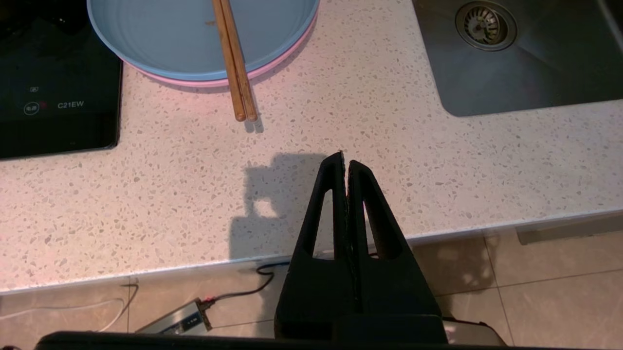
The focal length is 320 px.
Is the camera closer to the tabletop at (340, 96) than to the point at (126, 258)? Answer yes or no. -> No.
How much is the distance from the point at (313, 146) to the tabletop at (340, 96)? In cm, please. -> 5.6 centimeters.
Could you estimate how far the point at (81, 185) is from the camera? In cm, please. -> 25.8 centimeters.
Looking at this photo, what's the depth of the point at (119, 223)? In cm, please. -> 24.9 centimeters.
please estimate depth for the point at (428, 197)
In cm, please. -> 26.3 centimeters.
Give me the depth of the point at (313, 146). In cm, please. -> 27.5 centimeters.
